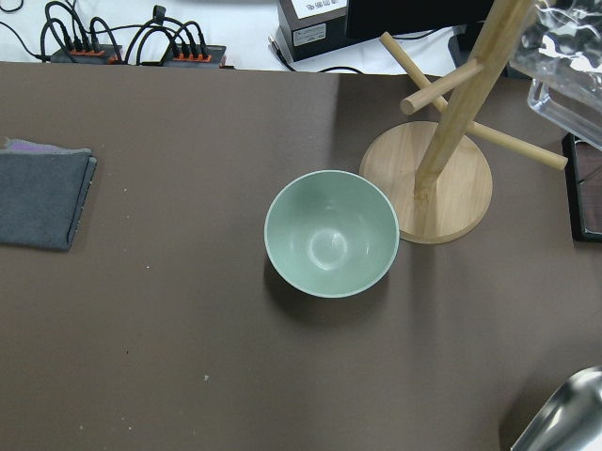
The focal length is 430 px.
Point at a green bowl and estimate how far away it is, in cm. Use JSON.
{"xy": [331, 232], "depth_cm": 48.2}
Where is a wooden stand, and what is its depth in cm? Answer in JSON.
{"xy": [434, 174], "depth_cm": 45.7}
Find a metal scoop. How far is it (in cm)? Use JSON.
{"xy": [567, 425], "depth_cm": 40.3}
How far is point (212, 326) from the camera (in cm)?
46.4
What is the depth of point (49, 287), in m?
0.486
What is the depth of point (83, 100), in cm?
56.7
